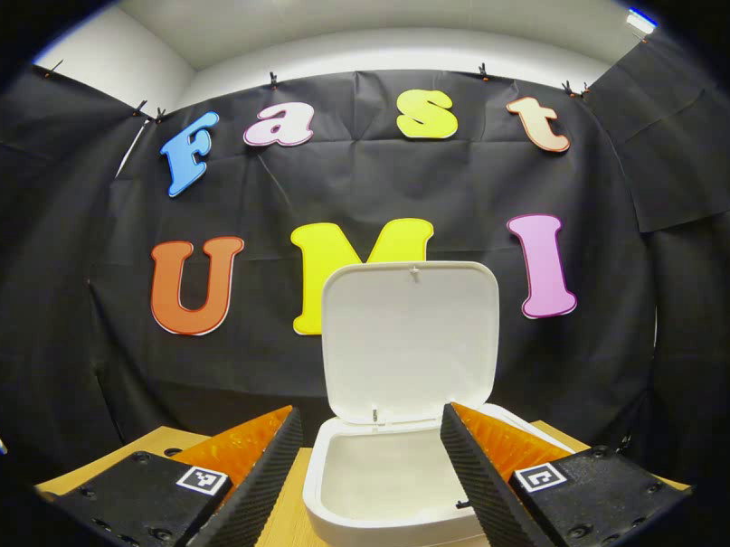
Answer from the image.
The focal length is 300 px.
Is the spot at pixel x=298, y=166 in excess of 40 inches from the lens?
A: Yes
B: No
B

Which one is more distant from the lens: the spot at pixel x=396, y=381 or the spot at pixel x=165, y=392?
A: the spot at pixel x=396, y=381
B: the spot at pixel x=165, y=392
B

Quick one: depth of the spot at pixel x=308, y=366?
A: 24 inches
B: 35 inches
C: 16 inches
A

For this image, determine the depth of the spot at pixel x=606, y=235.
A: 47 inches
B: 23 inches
B

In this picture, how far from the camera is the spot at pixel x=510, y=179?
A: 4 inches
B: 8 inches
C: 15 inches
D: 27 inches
D

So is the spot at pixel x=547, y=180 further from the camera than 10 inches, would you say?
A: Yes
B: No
A

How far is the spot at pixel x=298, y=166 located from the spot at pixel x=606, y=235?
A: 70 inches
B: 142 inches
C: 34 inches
C

